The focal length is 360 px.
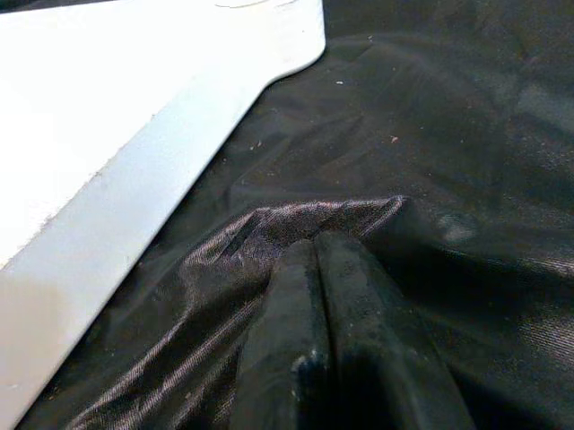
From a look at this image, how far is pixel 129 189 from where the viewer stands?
0.379 ft

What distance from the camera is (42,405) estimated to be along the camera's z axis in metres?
0.096

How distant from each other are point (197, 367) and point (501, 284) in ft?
0.261

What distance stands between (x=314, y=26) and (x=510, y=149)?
11.0 cm

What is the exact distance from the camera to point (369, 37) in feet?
0.646

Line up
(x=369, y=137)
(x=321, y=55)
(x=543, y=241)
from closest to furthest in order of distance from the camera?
(x=543, y=241) → (x=369, y=137) → (x=321, y=55)

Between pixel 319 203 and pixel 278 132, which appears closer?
pixel 319 203

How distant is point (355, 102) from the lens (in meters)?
0.164

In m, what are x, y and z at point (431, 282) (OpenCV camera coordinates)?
(0.037, 0.019, 0.094)

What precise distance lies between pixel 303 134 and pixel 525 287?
9.7 centimetres

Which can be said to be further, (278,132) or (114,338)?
(278,132)

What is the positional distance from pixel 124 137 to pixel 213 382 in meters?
0.080

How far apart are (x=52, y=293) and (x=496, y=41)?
0.706ft

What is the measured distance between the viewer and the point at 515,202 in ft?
0.356

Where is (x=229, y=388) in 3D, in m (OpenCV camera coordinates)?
(-0.013, 0.042, 0.085)

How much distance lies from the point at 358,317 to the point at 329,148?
0.094m

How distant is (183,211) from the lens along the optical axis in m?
0.136

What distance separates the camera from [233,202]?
0.129 metres

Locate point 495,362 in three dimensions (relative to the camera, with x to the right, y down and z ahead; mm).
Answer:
(46, 33, 80)

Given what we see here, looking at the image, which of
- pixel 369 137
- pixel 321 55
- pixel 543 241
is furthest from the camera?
pixel 321 55

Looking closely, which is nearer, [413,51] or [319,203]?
[319,203]

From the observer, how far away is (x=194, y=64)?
0.150 m

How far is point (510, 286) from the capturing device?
8.9cm
